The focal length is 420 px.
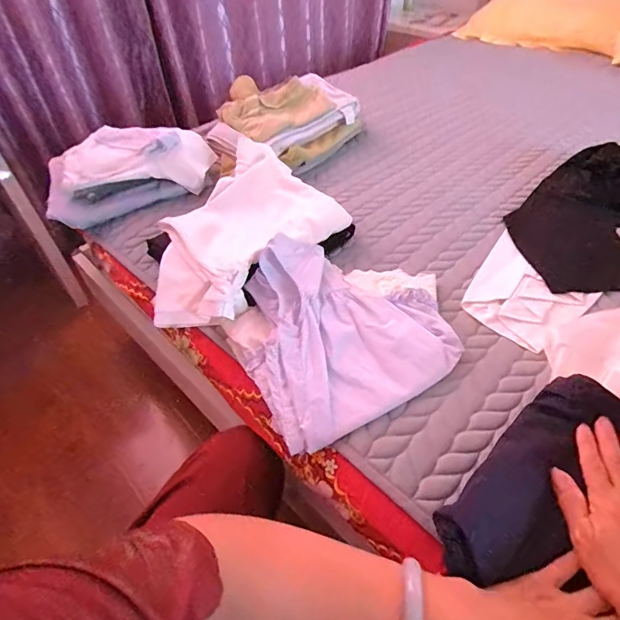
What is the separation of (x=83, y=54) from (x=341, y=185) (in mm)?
1011

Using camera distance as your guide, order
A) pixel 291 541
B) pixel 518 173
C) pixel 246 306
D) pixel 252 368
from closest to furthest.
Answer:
1. pixel 291 541
2. pixel 252 368
3. pixel 246 306
4. pixel 518 173

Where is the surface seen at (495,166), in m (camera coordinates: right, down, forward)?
(0.395, -0.305, 0.884)

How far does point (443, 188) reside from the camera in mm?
825

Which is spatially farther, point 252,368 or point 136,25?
point 136,25

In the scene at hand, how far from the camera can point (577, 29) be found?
1.45m

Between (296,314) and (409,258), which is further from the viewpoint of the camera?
(409,258)

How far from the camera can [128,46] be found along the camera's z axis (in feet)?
4.61

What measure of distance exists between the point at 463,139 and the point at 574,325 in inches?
25.12

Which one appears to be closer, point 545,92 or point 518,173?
point 518,173

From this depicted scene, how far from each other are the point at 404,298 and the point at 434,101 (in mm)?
885

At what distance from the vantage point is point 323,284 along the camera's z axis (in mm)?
577

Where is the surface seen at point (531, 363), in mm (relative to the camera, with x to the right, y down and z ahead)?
(278, 67, 524)

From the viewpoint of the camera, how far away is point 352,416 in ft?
1.61

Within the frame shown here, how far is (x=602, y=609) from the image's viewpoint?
0.34 m

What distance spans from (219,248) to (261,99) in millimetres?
439

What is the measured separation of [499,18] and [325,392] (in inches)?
68.80

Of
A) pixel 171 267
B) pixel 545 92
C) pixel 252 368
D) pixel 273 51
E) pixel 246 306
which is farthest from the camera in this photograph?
pixel 273 51

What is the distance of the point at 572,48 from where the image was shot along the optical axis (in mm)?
1464

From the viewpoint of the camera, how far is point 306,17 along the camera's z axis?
6.112 feet

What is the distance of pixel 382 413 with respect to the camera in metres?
0.49

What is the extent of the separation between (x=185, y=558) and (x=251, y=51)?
6.411 feet

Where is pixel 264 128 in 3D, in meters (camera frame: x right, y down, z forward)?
(-0.097, -0.391, 0.901)
